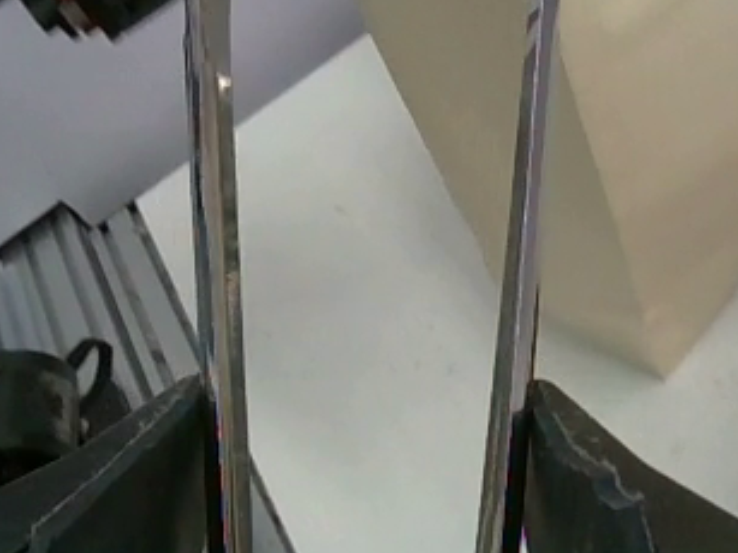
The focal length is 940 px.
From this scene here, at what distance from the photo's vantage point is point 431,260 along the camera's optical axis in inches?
24.37

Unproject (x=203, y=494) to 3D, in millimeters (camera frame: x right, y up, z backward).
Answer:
(-24, -32, -139)

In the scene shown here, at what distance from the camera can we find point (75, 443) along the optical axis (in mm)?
527

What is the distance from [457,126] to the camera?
408 mm

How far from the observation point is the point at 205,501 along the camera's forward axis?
0.14 meters

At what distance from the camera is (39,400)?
0.52 metres

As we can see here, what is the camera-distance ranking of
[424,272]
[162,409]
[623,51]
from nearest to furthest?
[162,409] → [623,51] → [424,272]

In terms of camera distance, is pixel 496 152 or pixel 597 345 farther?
pixel 597 345

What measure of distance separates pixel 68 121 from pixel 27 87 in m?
0.04

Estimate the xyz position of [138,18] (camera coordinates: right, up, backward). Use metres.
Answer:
(-0.078, 0.088, -0.325)

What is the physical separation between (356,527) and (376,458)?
0.04 m

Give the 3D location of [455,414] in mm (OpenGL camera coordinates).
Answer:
(51, -81, -546)

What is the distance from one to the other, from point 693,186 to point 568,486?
1.071 feet

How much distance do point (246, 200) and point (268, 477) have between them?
0.785ft

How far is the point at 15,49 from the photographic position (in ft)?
2.34

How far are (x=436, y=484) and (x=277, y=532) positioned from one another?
10.1 centimetres

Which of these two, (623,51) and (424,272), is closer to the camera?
(623,51)

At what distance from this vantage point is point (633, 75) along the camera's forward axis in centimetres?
33.5

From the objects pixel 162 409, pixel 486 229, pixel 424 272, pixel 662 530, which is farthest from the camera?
pixel 424 272

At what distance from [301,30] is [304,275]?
9.88 inches

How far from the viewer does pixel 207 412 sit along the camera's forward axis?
5.60 inches

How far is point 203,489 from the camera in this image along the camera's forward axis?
0.14 meters

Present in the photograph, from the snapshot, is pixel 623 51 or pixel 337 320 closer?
pixel 623 51
